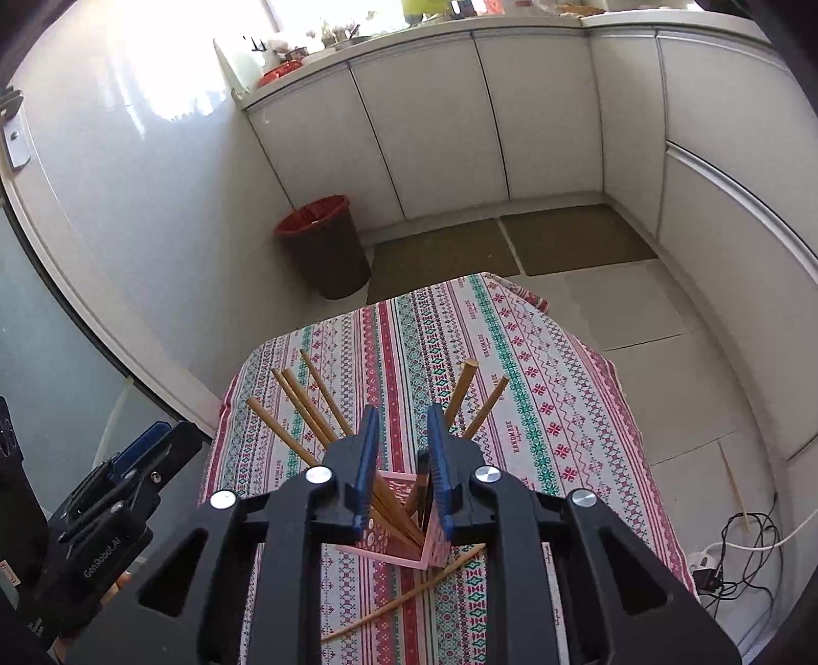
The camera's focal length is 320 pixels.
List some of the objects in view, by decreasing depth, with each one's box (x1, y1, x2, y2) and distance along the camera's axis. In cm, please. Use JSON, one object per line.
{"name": "brown floor mat", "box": [367, 219, 519, 304], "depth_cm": 109.5}
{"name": "brown floor mat", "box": [502, 205, 656, 276], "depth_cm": 93.4}
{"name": "brown trash bin", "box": [274, 195, 371, 300], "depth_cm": 91.3}
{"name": "patterned tablecloth", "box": [202, 274, 692, 665], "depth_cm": 31.7}
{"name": "wooden chopstick", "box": [404, 478, 420, 517], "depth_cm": 24.0}

